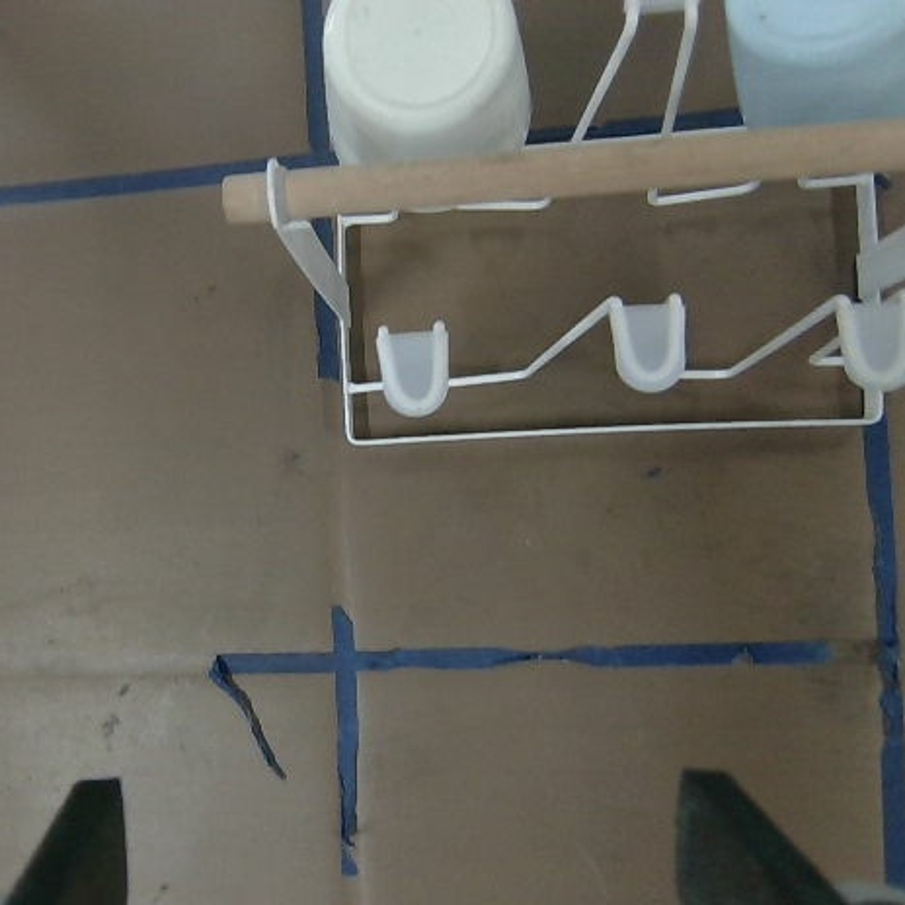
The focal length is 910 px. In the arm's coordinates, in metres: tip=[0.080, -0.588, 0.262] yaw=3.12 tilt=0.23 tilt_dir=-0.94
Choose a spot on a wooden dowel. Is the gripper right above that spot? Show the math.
Wooden dowel: at (705, 157)
Going straight down, the gripper lands at: (439, 629)
Gap right in the picture ≈ 0.081 m
Gap up in the picture ≈ 0.144 m
Picture right, in the arm's axes = (cos(yaw), sin(yaw)) = (cos(3.12), sin(3.12)) = (-1.000, 0.022)
Picture up, in the arm's axes = (-sin(yaw), cos(yaw)) = (-0.022, -1.000)
Move = gap right × picture right + gap up × picture up = 0.081 × (-1.000, 0.022) + 0.144 × (-0.022, -1.000) = (-0.084, -0.142) m
Goal = tip + move = (0.080, -0.588) + (-0.084, -0.142) = (-0.004, -0.730) m
Length of the move = √((-0.084)² + (-0.142)²) = 0.165 m
Lined up (within 0.02 m)? 0.165 ≥ 0.02, so no
